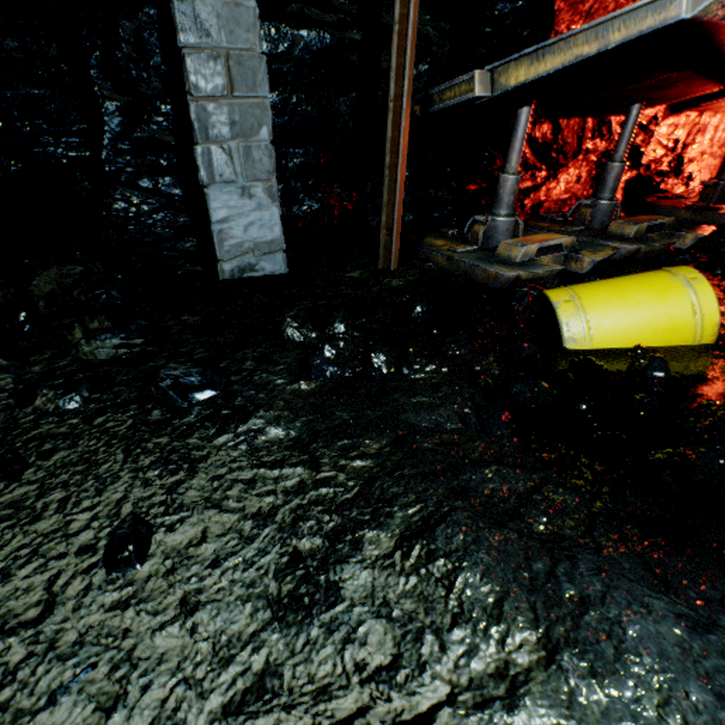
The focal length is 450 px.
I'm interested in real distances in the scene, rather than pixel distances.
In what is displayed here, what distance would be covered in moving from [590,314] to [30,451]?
12.8 ft

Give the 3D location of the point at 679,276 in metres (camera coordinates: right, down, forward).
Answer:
(2.57, -0.70, 3.76)

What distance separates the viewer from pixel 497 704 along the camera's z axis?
119cm

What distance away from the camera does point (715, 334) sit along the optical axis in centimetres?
369

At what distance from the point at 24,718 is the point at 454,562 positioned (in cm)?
130

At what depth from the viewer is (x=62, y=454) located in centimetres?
221

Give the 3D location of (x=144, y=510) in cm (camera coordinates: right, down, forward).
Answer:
(-93, 62, 188)

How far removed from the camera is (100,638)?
54.4 inches

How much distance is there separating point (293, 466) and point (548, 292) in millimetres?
2839

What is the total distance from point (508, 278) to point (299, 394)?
2626 millimetres

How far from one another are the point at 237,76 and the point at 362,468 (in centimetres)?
409

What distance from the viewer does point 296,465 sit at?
2230mm

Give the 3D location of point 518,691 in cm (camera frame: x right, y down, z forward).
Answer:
(41, 87, 122)

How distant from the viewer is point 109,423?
2494mm

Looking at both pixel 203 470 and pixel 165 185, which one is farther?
pixel 165 185

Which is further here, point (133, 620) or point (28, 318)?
point (28, 318)

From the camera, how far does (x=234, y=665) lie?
1.34 metres

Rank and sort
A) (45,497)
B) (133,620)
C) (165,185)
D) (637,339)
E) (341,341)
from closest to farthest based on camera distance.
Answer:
(133,620) < (45,497) < (341,341) < (637,339) < (165,185)

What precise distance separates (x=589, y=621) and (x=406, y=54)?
15.0 feet

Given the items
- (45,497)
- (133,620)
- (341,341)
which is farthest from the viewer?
(341,341)

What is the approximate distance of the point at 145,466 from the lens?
2137mm

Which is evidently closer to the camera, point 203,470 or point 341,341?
point 203,470

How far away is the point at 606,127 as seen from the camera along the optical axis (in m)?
8.07
